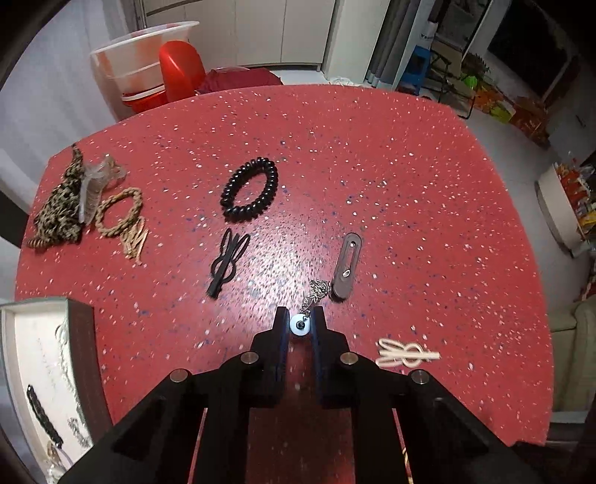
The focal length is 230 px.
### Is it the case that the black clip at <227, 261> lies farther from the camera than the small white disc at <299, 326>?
Yes

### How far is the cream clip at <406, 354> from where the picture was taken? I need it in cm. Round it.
15 cm

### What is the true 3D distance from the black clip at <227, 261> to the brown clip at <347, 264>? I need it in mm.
91 mm

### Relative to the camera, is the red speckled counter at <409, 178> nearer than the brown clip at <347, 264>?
No

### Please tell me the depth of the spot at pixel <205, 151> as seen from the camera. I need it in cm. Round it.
21 cm

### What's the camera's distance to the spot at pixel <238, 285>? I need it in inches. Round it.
6 in

